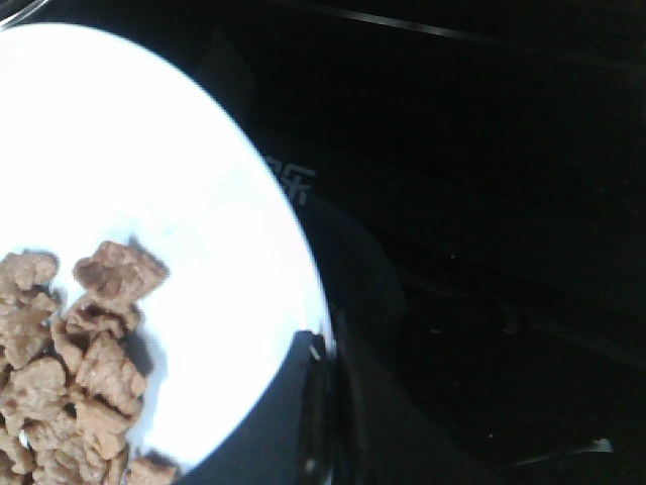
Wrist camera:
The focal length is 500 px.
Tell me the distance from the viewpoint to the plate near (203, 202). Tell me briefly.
The scene depth at the plate near (203, 202) is 4.9 inches.

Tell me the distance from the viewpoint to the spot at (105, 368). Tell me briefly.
The scene depth at the spot at (105, 368) is 5.3 inches.

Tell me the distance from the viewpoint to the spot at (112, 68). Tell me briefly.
The scene depth at the spot at (112, 68) is 4.7 inches.

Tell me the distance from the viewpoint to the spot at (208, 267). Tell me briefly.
The scene depth at the spot at (208, 267) is 5.0 inches.

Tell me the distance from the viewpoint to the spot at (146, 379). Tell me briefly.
The scene depth at the spot at (146, 379) is 5.4 inches.

